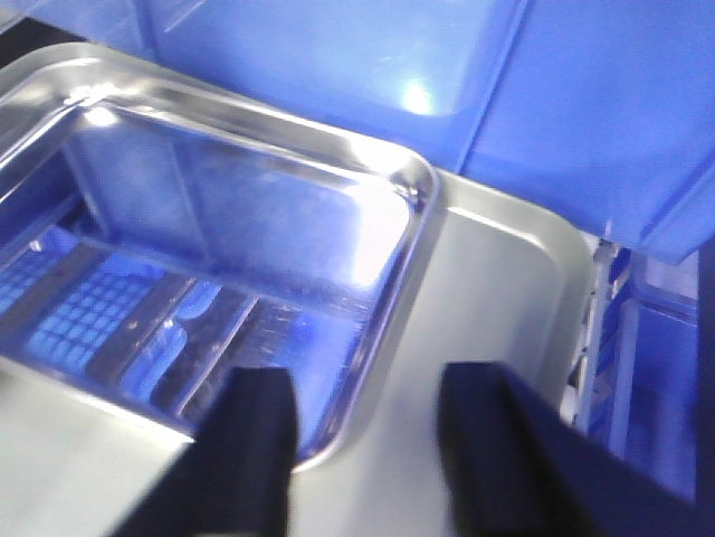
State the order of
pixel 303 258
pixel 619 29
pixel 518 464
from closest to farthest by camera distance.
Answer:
pixel 518 464 → pixel 619 29 → pixel 303 258

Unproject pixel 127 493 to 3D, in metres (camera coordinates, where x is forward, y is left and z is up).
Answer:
(0.224, 0.092, -0.098)

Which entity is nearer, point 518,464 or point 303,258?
point 518,464

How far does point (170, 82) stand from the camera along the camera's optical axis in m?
0.331

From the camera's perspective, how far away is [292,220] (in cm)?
30.4

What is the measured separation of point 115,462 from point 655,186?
28.0cm

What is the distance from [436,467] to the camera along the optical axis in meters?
0.241

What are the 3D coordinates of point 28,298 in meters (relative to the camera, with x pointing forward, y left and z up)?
(0.280, 0.166, -0.024)

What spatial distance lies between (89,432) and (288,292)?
0.113m

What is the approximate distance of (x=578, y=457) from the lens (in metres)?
0.077

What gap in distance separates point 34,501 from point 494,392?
21.2 cm

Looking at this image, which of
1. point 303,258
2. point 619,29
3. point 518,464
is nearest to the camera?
point 518,464

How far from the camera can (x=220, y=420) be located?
90mm

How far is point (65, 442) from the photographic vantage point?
0.234 m

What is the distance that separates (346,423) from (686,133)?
0.656ft

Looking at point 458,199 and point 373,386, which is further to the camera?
point 458,199

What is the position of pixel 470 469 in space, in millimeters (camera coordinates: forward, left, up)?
(82, -16, -32)

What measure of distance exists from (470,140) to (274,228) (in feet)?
0.382

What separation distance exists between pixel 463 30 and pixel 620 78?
0.072 m

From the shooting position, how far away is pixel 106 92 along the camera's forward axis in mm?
345

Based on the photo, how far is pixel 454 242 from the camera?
298 mm

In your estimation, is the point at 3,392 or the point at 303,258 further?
the point at 303,258

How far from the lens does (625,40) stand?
231 mm
